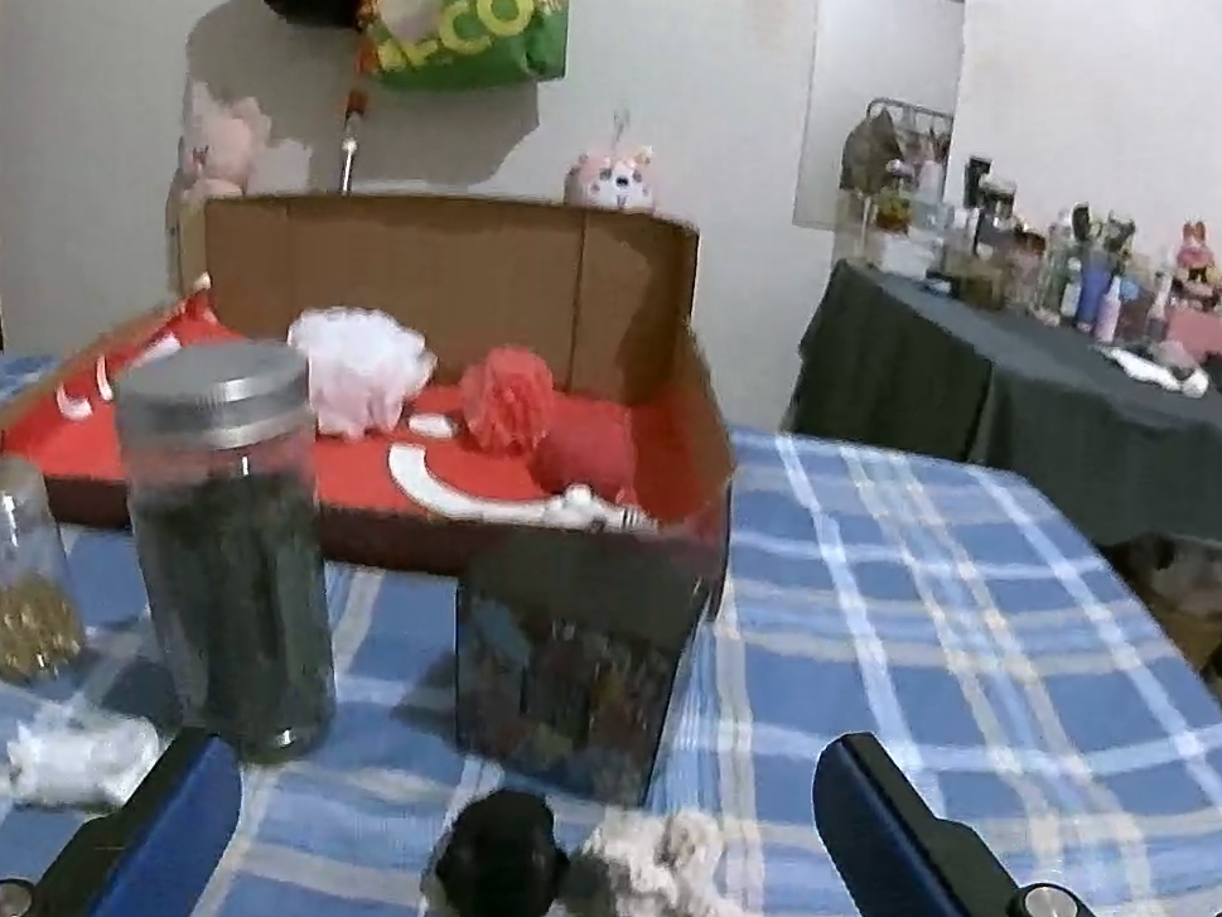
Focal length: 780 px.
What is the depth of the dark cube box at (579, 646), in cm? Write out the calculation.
Actual size ≈ 6.7 cm
Endpoints: (457, 606), (676, 679)
Size in the image = √((676 − 457)² + (679 − 606)²) = 231 px
Depth = focal length × actual size ÷ size in the image = 780 × 6.7 ÷ 231 = 22.6 cm
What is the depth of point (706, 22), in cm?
114.3
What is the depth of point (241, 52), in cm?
123.8
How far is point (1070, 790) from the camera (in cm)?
22.9
